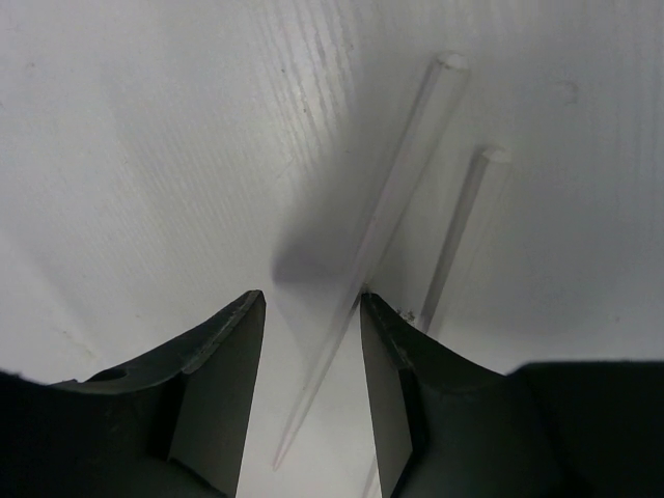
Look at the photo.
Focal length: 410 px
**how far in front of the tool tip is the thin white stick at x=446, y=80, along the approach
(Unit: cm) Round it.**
2 cm

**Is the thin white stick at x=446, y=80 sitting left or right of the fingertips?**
right

